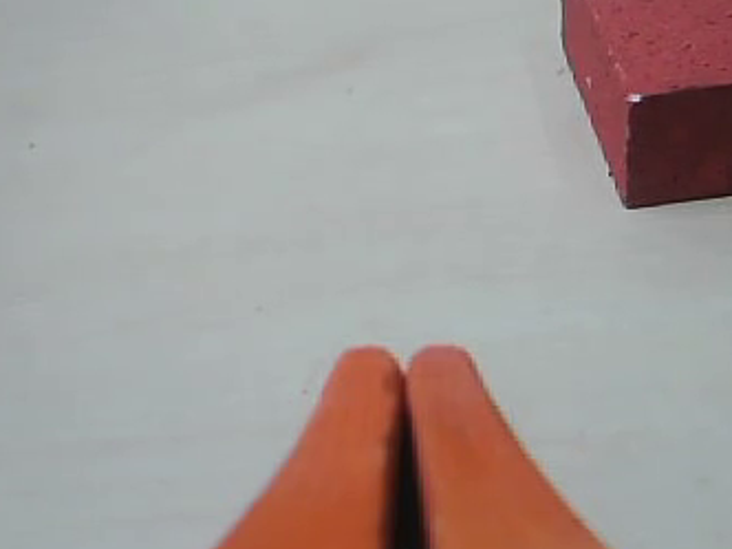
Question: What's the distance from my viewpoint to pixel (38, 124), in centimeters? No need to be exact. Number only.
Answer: 50

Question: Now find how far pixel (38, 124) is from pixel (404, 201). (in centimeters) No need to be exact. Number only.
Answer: 19

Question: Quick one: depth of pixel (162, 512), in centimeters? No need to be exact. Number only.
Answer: 33

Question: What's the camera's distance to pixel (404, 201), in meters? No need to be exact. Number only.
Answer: 0.43

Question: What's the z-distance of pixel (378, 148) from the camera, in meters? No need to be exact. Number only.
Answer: 0.45

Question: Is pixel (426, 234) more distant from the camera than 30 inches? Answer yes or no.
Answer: no

